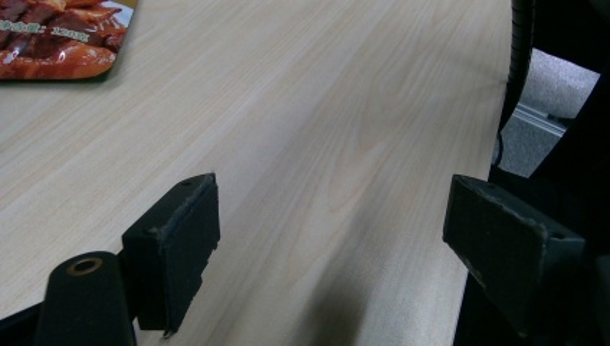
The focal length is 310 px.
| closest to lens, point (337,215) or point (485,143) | Point (337,215). |
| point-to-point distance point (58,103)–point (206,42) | 9.1 cm. |
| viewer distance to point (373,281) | 13.4 cm. |
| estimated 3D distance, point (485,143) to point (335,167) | 9.8 cm. |
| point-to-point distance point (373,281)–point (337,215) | 3.3 cm. |
